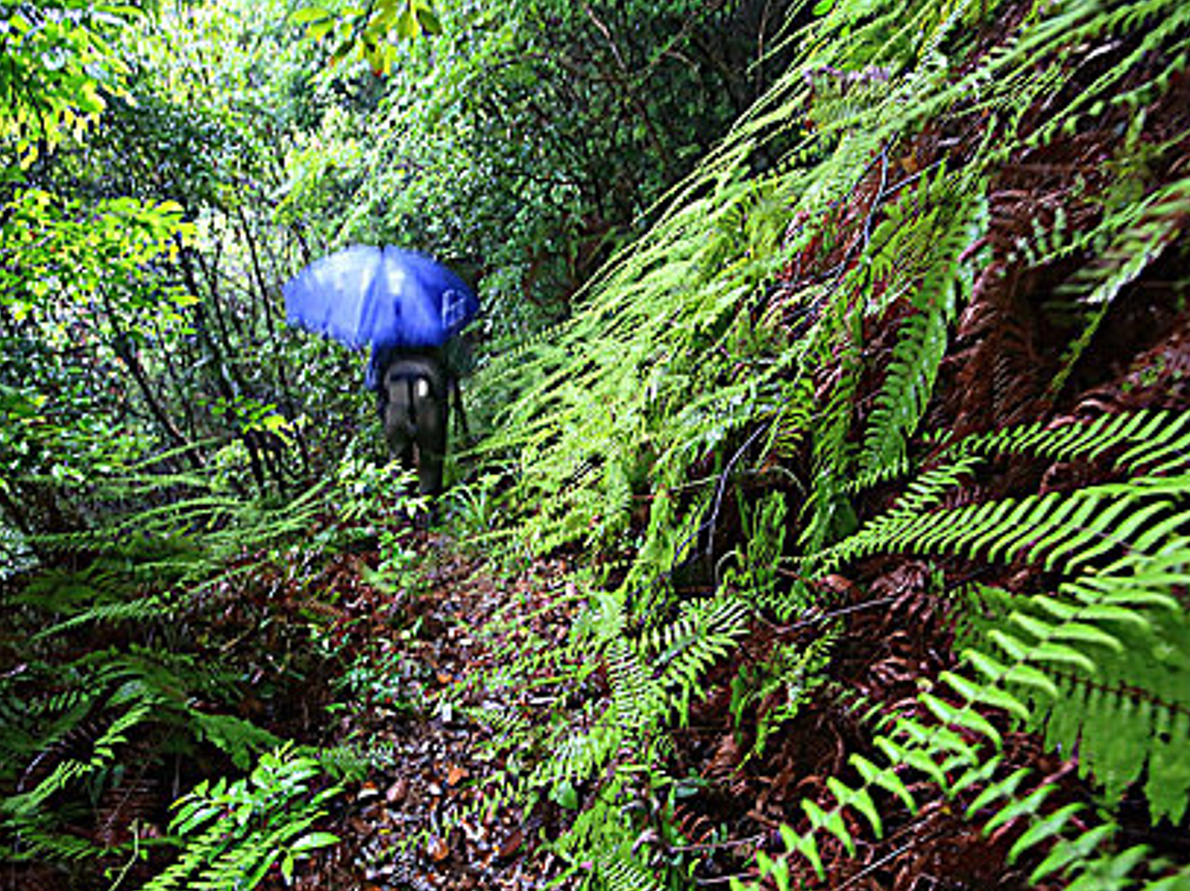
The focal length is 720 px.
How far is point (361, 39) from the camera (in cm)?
184.4
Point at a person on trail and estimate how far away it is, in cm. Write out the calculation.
Pixel: (417, 408)
Edge pixels: (405, 347), (432, 496)
Apparent size = √((432 − 405)² + (496 − 347)²) = 151 px
Actual size ≈ 91.0 cm
Depth = focal length × actual size / apparent size = 720 × 91.0 / 151 = 433.9 cm
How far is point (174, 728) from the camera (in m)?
2.178
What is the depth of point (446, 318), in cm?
425.7
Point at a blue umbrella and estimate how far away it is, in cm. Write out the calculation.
Pixel: (379, 297)
Edge pixels: (285, 294), (476, 303)
Apparent size = √((476 − 285)² + (303 − 294)²) = 191 px
Actual size ≈ 112.4 cm
Depth = focal length × actual size / apparent size = 720 × 112.4 / 191 = 423.7 cm
